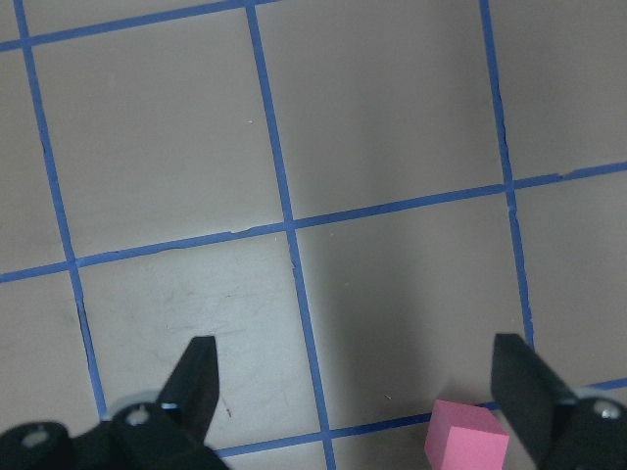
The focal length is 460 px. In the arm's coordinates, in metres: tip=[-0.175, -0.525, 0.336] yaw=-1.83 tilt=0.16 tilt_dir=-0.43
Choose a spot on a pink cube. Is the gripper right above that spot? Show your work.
Pink cube: pixel (466, 440)
Going straight down, the gripper lands at: (331, 254)
Offset right in the picture ≈ 0.129 m
Offset up in the picture ≈ -0.179 m
Picture right, in the arm's axes = (cos(yaw), sin(yaw)) = (cos(-1.83), sin(-1.83)) = (-0.256, -0.967)
Picture up, in the arm's axes = (-sin(yaw), cos(yaw)) = (0.967, -0.256)
Move = offset right * picture right + offset up * picture up = 0.129 * (-0.256, -0.967) + (-0.179) * (0.967, -0.256) = (-0.206, -0.079) m
Goal = tip + move = (-0.175, -0.525) + (-0.206, -0.079) = (-0.381, -0.604) m
Length of the move = sqrt((-0.206)^2 + (-0.079)^2) = 0.221 m
Lined up (within 0.02 m)? 0.221 >= 0.02, so no
